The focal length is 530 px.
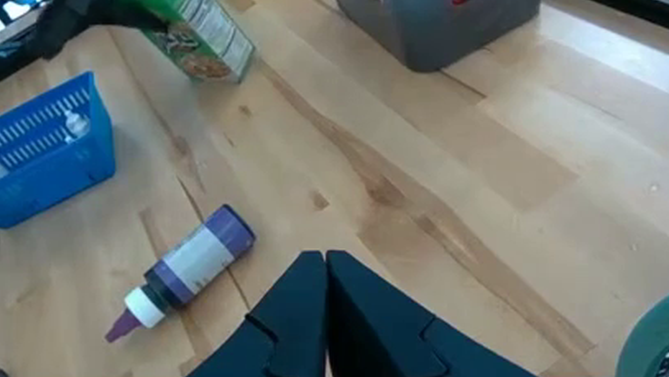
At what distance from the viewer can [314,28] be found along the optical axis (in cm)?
54.3

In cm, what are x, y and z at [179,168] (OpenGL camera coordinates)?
(-13.8, 1.8, -46.3)

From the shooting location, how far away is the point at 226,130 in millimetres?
478

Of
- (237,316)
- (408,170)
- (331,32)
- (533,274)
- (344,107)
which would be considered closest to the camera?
(533,274)

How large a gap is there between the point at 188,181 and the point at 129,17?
0.148 metres

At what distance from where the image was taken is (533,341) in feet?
0.948

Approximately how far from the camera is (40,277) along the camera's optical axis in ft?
1.392

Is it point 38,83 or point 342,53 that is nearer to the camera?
point 342,53

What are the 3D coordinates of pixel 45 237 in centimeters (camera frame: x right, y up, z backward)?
(-26.1, -4.4, -45.6)

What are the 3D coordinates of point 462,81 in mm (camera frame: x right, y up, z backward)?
(100, 85, -432)

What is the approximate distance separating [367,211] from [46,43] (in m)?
0.270

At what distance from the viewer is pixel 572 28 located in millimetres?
435

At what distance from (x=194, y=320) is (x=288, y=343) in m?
0.311

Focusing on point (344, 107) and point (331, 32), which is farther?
point (331, 32)

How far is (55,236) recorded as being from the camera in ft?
1.485

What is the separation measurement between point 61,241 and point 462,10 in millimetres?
381

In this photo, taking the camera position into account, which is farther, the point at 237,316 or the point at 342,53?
the point at 342,53

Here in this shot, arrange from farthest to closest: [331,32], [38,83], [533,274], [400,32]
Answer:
[38,83] → [331,32] → [400,32] → [533,274]

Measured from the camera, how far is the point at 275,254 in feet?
1.220

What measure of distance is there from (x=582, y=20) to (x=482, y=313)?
26.7 centimetres

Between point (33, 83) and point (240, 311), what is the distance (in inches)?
20.11

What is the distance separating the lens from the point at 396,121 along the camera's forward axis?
1.391 feet

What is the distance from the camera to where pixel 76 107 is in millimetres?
508
